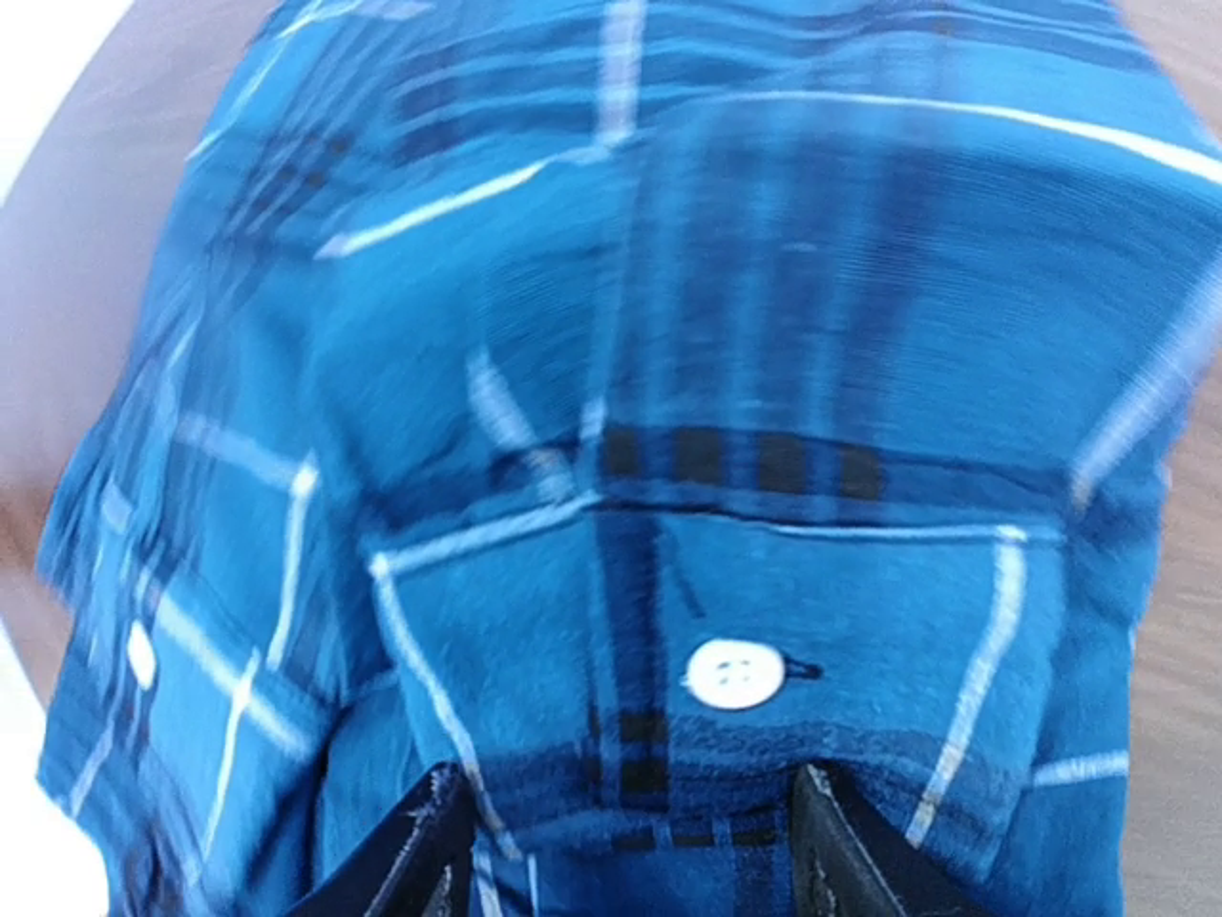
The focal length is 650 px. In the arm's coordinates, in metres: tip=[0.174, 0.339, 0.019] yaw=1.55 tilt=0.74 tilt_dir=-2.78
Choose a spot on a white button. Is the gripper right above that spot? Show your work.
White button: pixel (732, 673)
Where the gripper would land: (630, 801)
Gap right in the image ≈ 0.017 m
Gap up in the image ≈ 0.021 m
Image right, in the arm's axes = (cos(yaw), sin(yaw)) = (cos(1.55), sin(1.55)) = (0.021, 1.000)
Image up, in the arm's axes = (-sin(yaw), cos(yaw)) = (-1.000, 0.021)
Move = gap right × image right + gap up × image up = 0.017 × (0.021, 1.000) + 0.021 × (-1.000, 0.021) = (-0.021, 0.017) m
Goal = tip + move = (0.174, 0.339) + (-0.021, 0.017) = (0.153, 0.356) m
Distance to move = √((-0.021)² + 0.017²) = 0.027 m
Lined up (within 0.02 m)? 0.027 ≥ 0.02, so no
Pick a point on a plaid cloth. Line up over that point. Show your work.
Plaid cloth: pixel (587, 342)
Where the gripper would land: (630, 801)
Gap right in the image ≈ -0.003 m
Gap up in the image ≈ 0.073 m
Image right, in the arm's axes = (cos(yaw), sin(yaw)) = (cos(1.55), sin(1.55)) = (0.021, 1.000)
Image up, in the arm's axes = (-sin(yaw), cos(yaw)) = (-1.000, 0.021)
Move = gap right × image right + gap up × image up = -0.003 × (0.021, 1.000) + 0.073 × (-1.000, 0.021) = (-0.073, -0.001) m
Goal = tip + move = (0.174, 0.339) + (-0.073, -0.001) = (0.101, 0.338) m
Distance to move = √((-0.073)² + (-0.001)²) = 0.073 m
Lined up before moving (within 0.02 m)? 0.073 ≥ 0.02, so no
